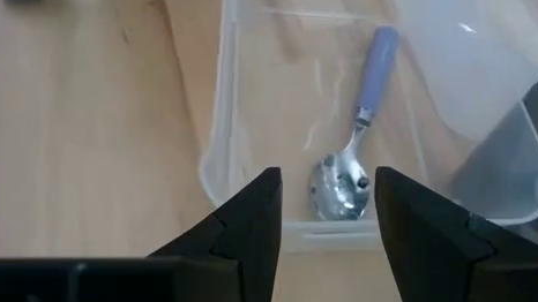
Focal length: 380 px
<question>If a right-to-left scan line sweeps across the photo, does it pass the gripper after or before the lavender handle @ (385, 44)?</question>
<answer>after</answer>
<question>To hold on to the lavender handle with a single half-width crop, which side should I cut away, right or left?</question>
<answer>left</answer>
